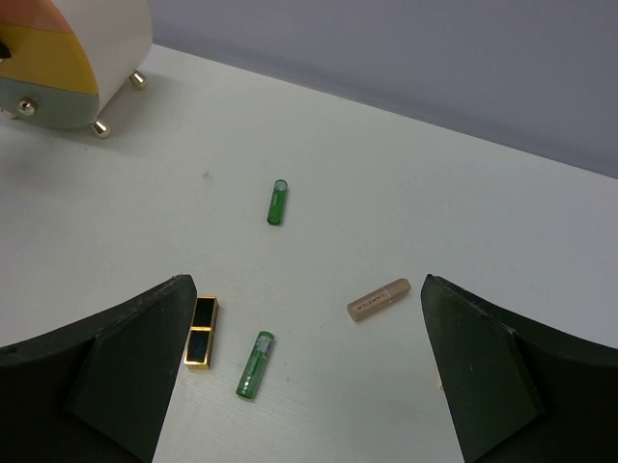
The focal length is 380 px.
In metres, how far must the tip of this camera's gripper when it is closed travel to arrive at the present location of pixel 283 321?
0.295

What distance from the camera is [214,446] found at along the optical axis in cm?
35.8

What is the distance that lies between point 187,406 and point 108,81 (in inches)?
17.25

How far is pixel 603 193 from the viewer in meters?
0.577

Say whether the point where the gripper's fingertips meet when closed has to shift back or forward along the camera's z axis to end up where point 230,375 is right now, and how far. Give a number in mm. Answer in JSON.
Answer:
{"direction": "forward", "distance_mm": 245}

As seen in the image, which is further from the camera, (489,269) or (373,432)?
(489,269)

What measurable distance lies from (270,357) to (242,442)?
84 mm

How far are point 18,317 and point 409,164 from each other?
54.3 cm

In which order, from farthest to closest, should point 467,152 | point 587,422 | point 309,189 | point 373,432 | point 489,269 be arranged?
1. point 467,152
2. point 309,189
3. point 489,269
4. point 373,432
5. point 587,422

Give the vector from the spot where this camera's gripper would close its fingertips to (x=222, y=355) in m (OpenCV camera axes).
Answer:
(-0.089, 0.113, 0.256)

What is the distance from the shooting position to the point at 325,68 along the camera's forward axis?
67.8 cm

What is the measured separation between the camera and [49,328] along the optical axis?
0.409m

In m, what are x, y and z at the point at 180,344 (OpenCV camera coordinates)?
(-0.044, 0.041, 0.134)

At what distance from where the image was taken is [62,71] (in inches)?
18.19

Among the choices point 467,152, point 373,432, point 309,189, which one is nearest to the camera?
point 373,432

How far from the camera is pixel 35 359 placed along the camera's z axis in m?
0.066

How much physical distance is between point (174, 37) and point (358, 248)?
1.907ft

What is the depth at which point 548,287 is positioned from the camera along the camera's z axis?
0.477m

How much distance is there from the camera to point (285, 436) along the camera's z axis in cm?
36.6

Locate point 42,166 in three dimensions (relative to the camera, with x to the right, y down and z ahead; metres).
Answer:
(-0.376, -0.091, 0.536)

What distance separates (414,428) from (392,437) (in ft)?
0.082

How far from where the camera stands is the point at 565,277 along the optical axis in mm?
487

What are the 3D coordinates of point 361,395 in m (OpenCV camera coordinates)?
(0.058, 0.172, 0.392)

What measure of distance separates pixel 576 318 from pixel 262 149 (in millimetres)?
475

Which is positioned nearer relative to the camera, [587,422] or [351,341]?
[587,422]

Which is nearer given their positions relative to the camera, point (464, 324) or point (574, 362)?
point (574, 362)

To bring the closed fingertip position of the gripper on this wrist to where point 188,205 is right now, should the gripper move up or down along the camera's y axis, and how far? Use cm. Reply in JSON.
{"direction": "up", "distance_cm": 5.4}
